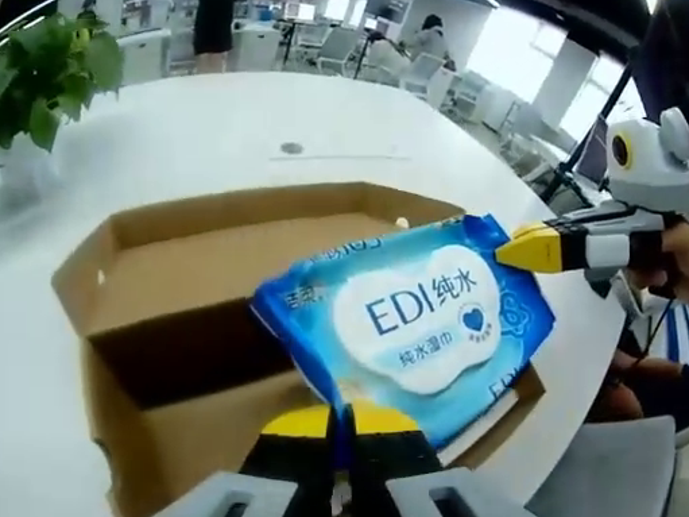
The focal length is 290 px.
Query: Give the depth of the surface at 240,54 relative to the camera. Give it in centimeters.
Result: 214.3 centimeters
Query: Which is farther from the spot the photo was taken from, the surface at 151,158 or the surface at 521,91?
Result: the surface at 521,91
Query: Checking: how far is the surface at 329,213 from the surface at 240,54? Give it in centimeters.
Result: 284.3 centimeters
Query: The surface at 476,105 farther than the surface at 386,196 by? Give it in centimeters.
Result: 350.3 centimeters
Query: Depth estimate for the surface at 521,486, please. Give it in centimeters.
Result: 18.3 centimeters
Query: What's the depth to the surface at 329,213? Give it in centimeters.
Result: 34.4 centimeters
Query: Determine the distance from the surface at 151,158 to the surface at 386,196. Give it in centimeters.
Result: 36.9 centimeters
